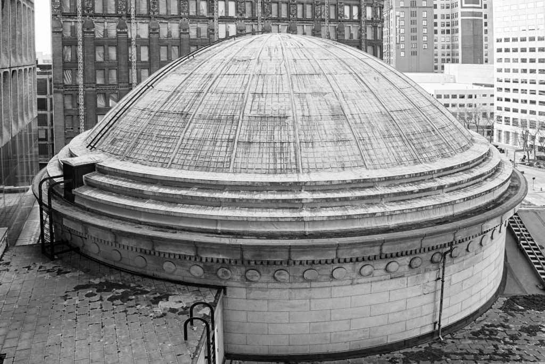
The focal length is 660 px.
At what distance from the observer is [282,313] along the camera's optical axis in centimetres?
3014

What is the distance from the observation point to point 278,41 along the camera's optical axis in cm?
3897

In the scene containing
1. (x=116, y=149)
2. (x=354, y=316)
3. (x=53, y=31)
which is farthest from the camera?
(x=53, y=31)

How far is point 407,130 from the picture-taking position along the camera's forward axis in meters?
35.2

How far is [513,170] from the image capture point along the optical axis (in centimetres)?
4122

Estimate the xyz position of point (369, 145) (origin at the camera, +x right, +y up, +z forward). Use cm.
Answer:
(490, 188, 3362)

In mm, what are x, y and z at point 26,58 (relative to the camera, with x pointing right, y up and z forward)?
(-19316, 9731, 52094)

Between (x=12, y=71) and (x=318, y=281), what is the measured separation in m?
27.1

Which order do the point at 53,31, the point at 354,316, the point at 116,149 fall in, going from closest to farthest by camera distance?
1. the point at 354,316
2. the point at 116,149
3. the point at 53,31

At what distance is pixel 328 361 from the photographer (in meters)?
30.8

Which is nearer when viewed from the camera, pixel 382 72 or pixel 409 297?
pixel 409 297

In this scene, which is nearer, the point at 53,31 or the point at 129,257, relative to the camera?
the point at 129,257

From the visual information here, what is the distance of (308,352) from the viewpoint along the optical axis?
30734 mm

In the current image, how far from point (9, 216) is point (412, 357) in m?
28.3

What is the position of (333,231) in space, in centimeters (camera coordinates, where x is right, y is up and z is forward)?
(279, -226, 3034)

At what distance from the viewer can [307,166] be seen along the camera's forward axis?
1280 inches

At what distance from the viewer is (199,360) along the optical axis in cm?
2492

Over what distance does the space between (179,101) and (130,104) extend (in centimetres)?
461

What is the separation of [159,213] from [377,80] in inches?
581

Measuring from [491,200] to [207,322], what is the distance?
56.6ft

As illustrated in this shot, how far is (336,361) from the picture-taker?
30859mm

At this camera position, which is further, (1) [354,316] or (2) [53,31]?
(2) [53,31]

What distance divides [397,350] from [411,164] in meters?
9.35
